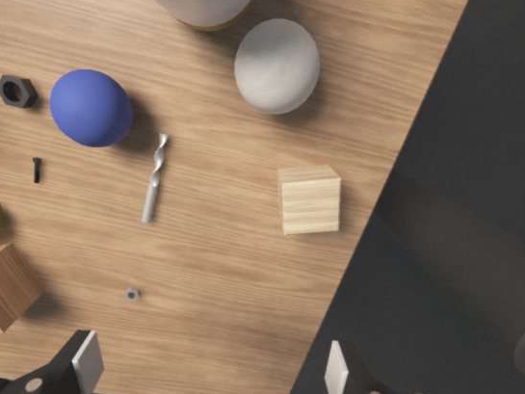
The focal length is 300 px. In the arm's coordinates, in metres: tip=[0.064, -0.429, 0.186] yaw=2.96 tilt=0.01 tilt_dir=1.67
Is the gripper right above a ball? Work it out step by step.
Ball: at (91, 108)
Spot straight below the gripper: (228, 243)
Offset right in the picture ≈ -0.067 m
Offset up in the picture ≈ 0.094 m
Picture right, in the arm's axes = (cos(yaw), sin(yaw)) = (cos(2.96), sin(2.96)) = (-0.984, 0.181)
Picture up, in the arm's axes = (-sin(yaw), cos(yaw)) = (-0.181, -0.984)
Move = offset right × picture right + offset up × picture up = -0.067 × (-0.984, 0.181) + 0.094 × (-0.181, -0.984) = (0.049, -0.105) m
Target = tip + move = (0.064, -0.429) + (0.049, -0.105) = (0.113, -0.534) m
Length of the move = √(0.049² + (-0.105)²) = 0.116 m
Lined up (within 0.02 m)? 0.116 ≥ 0.02, so no
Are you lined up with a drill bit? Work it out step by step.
Drill bit: at (154, 180)
Spot straight below the gripper: (228, 243)
Offset right in the picture ≈ -0.049 m
Offset up in the picture ≈ 0.048 m
Picture right, in the arm's axes = (cos(yaw), sin(yaw)) = (cos(2.96), sin(2.96)) = (-0.984, 0.181)
Picture up, in the arm's axes = (-sin(yaw), cos(yaw)) = (-0.181, -0.984)
Move = offset right × picture right + offset up × picture up = -0.049 × (-0.984, 0.181) + 0.048 × (-0.181, -0.984) = (0.040, -0.056) m
Target = tip + move = (0.064, -0.429) + (0.040, -0.056) = (0.104, -0.485) m
Length of the move = √(0.040² + (-0.056)²) = 0.069 m
Lined up (within 0.02 m)? 0.069 ≥ 0.02, so no
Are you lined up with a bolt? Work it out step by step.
Bolt: at (37, 169)
Spot straight below the gripper: (228, 243)
Offset right in the picture ≈ -0.125 m
Offset up in the picture ≈ 0.052 m
Picture right, in the arm's axes = (cos(yaw), sin(yaw)) = (cos(2.96), sin(2.96)) = (-0.984, 0.181)
Picture up, in the arm's axes = (-sin(yaw), cos(yaw)) = (-0.181, -0.984)
Move = offset right × picture right + offset up × picture up = -0.125 × (-0.984, 0.181) + 0.052 × (-0.181, -0.984) = (0.114, -0.074) m
Target = tip + move = (0.064, -0.429) + (0.114, -0.074) = (0.178, -0.503) m
Length of the move = √(0.114² + (-0.074)²) = 0.136 m
Lined up (within 0.02 m)? 0.136 ≥ 0.02, so no
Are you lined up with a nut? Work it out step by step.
Nut: at (131, 295)
Spot straight below the gripper: (228, 243)
Offset right in the picture ≈ -0.077 m
Offset up in the picture ≈ -0.050 m
Picture right, in the arm's axes = (cos(yaw), sin(yaw)) = (cos(2.96), sin(2.96)) = (-0.984, 0.181)
Picture up, in the arm's axes = (-sin(yaw), cos(yaw)) = (-0.181, -0.984)
Move = offset right × picture right + offset up × picture up = -0.077 × (-0.984, 0.181) + (-0.050) × (-0.181, -0.984) = (0.085, 0.035) m
Target = tip + move = (0.064, -0.429) + (0.085, 0.035) = (0.149, -0.394) m
Length of the move = √(0.085² + 0.035²) = 0.092 m
Lined up (within 0.02 m)? 0.092 ≥ 0.02, so no
